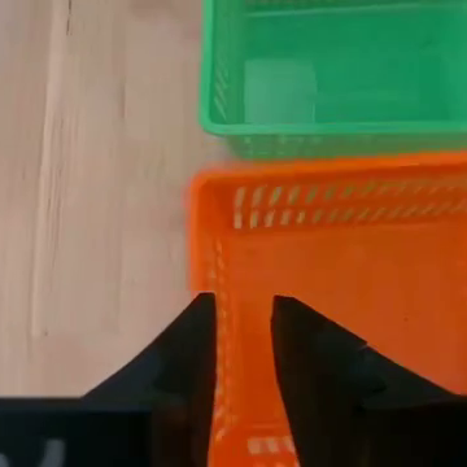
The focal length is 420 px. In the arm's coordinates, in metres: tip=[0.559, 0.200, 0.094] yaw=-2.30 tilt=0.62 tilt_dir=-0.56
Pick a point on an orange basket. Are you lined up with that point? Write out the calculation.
Orange basket: at (452, 252)
Spot straight below the gripper: (254, 322)
Offset right in the picture ≈ 0.090 m
Offset up in the picture ≈ 0.032 m
Picture right, in the arm's axes = (cos(yaw), sin(yaw)) = (cos(-2.30), sin(-2.30)) = (-0.666, -0.746)
Picture up, in the arm's axes = (-sin(yaw), cos(yaw)) = (0.746, -0.666)
Move = offset right * picture right + offset up * picture up = 0.090 * (-0.666, -0.746) + 0.032 * (0.746, -0.666) = (-0.036, -0.088) m
Target = tip + move = (0.559, 0.200) + (-0.036, -0.088) = (0.523, 0.112) m
Length of the move = sqrt((-0.036)^2 + (-0.088)^2) = 0.095 m
Lined up (within 0.02 m)? 0.095 >= 0.02, so no
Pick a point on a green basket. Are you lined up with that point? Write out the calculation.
Green basket: at (343, 77)
Spot straight below the gripper: (254, 322)
Offset right in the picture ≈ 0.049 m
Offset up in the picture ≈ 0.125 m
Picture right, in the arm's axes = (cos(yaw), sin(yaw)) = (cos(-2.30), sin(-2.30)) = (-0.666, -0.746)
Picture up, in the arm's axes = (-sin(yaw), cos(yaw)) = (0.746, -0.666)
Move = offset right * picture right + offset up * picture up = 0.049 * (-0.666, -0.746) + 0.125 * (0.746, -0.666) = (0.061, -0.120) m
Target = tip + move = (0.559, 0.200) + (0.061, -0.120) = (0.620, 0.080) m
Length of the move = sqrt(0.061^2 + (-0.120)^2) = 0.135 m
Lined up (within 0.02 m)? 0.135 >= 0.02, so no
